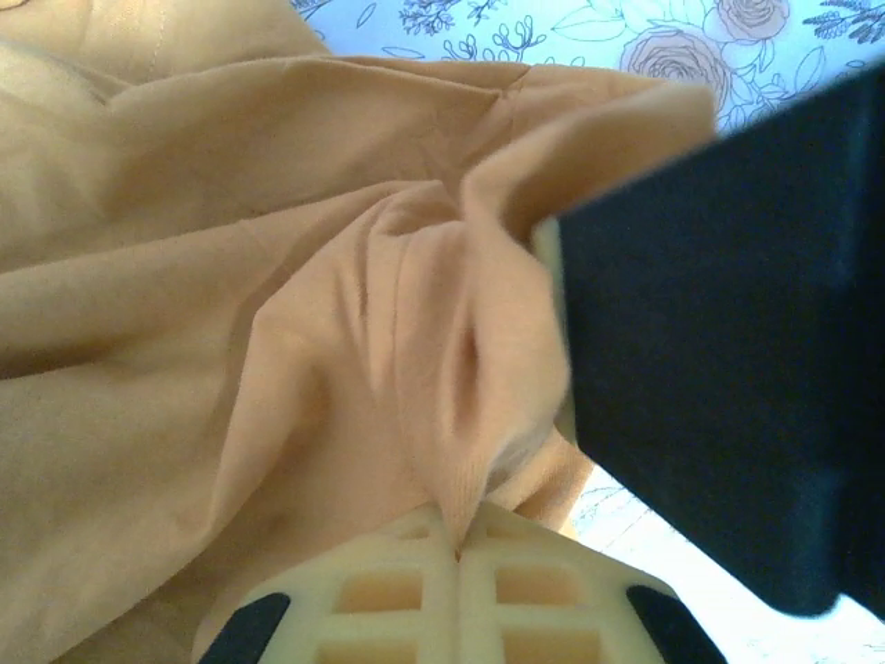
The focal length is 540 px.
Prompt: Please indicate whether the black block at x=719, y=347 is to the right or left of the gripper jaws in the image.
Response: right

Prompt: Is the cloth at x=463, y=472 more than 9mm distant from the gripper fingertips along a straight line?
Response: yep

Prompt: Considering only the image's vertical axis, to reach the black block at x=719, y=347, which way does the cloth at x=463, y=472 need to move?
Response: up

